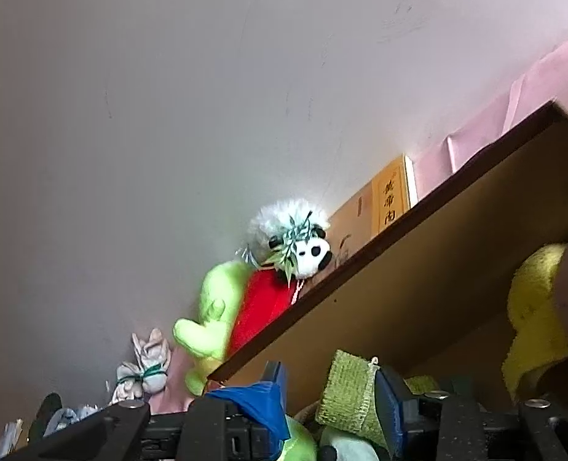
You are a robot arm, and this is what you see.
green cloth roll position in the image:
(x=350, y=396)
